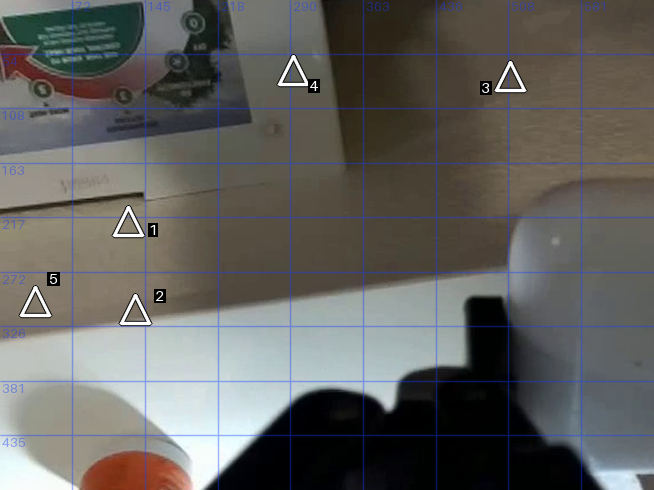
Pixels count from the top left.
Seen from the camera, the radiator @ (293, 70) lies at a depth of 0.507 m.
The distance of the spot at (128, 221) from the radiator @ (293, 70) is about 0.128 m.
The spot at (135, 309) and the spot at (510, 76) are 0.409 m apart.
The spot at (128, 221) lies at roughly 0.510 m from the camera.
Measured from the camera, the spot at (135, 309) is 0.395 m away.
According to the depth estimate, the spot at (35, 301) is 0.418 m from the camera.
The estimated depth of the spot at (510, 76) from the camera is 0.685 m.
